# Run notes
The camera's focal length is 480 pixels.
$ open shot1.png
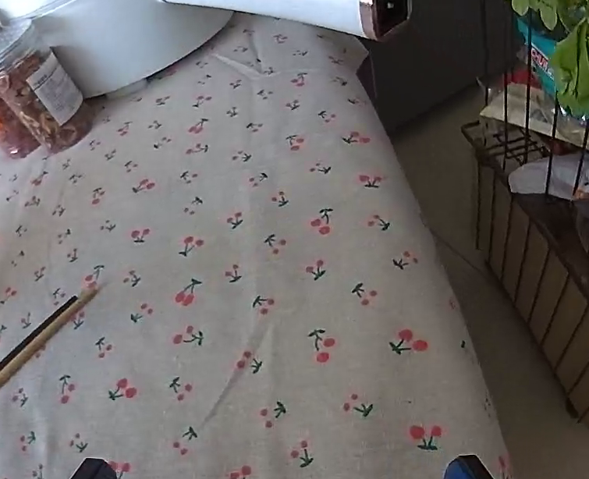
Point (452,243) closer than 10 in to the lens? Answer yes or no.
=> No
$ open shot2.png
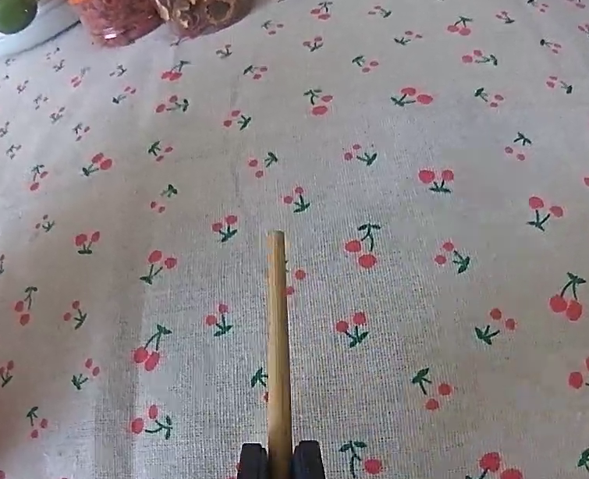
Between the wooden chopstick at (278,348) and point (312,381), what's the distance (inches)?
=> 1.0
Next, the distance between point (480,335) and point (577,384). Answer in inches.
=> 1.4
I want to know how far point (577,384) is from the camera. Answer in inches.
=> 5.1
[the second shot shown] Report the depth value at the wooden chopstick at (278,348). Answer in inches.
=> 5.1
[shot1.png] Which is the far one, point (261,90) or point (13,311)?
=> point (261,90)
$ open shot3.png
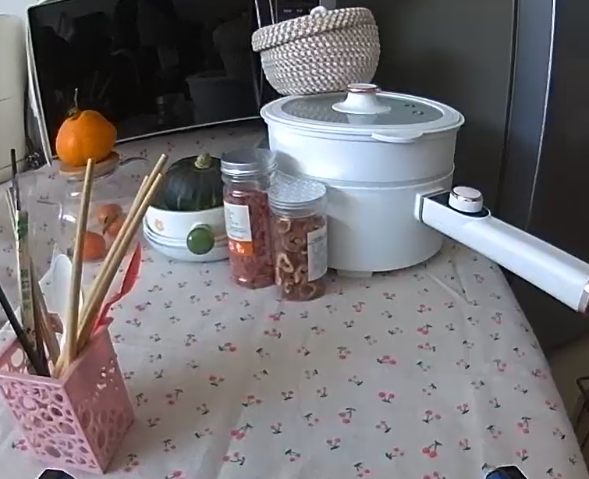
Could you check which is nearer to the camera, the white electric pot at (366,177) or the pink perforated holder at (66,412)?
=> pink perforated holder
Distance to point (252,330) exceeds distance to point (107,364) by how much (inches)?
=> 5.6
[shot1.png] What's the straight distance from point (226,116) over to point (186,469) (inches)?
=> 10.0
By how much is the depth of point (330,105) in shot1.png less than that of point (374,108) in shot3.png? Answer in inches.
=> 7.5
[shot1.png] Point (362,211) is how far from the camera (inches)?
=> 10.5
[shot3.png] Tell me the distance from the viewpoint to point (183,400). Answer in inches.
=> 15.0
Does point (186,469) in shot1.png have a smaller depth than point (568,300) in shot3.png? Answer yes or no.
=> Yes
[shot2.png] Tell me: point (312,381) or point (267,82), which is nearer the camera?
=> point (312,381)
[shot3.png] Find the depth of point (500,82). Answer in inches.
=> 24.9
